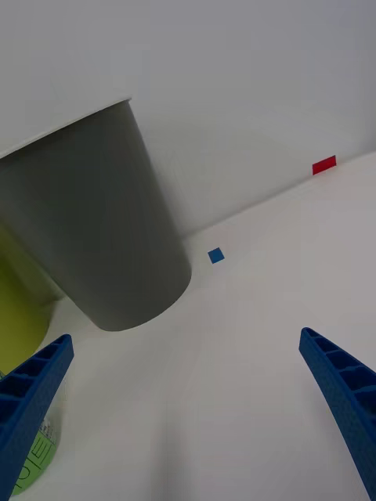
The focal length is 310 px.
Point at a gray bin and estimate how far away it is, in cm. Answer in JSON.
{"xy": [94, 206], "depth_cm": 29.8}
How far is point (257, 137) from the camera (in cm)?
49.3
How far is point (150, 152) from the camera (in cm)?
47.2
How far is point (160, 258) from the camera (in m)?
0.36
